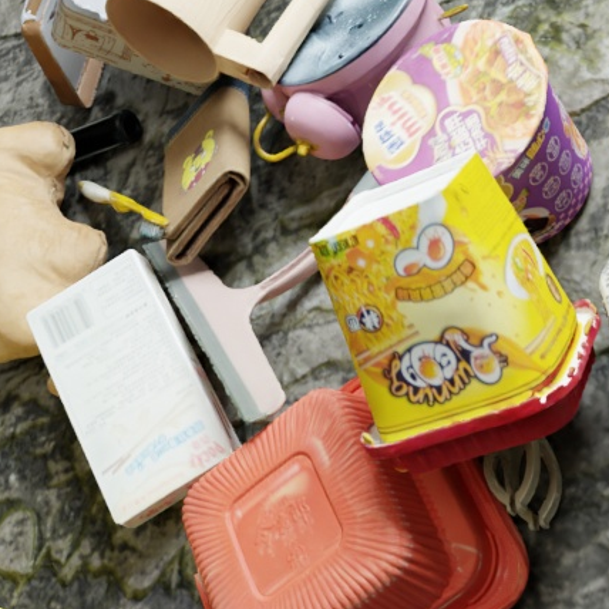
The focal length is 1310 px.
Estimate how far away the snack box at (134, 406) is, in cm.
82.1
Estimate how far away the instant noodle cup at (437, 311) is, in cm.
64.3
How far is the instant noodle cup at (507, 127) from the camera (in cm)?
73.2
